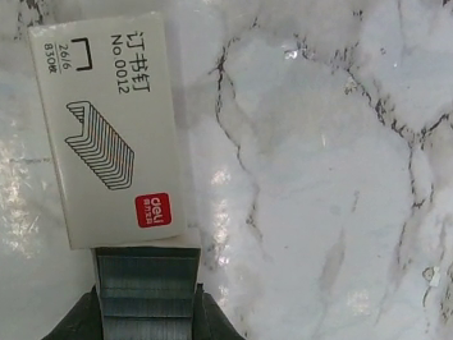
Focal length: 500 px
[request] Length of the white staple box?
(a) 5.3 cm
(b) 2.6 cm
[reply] a
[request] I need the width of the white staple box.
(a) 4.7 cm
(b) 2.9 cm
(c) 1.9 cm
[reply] b
